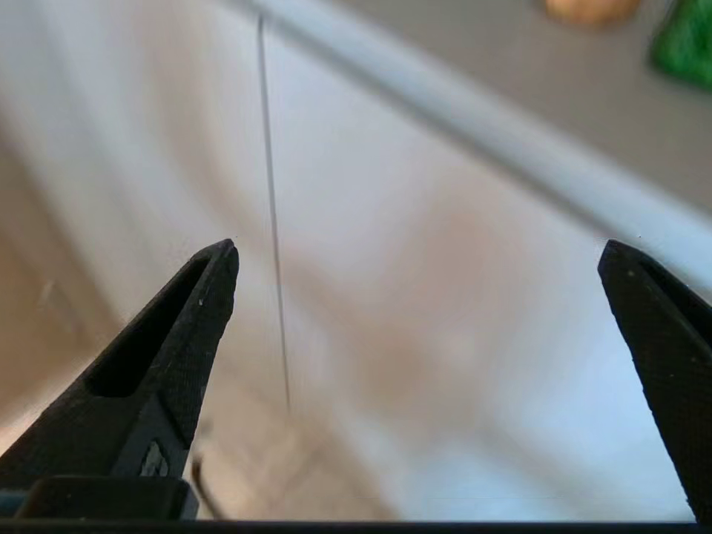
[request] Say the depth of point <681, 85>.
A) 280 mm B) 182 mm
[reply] A)
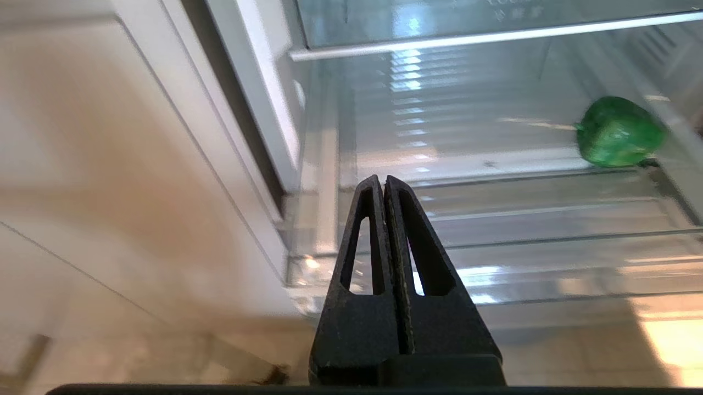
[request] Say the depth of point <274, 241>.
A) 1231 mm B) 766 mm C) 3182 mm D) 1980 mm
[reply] B)
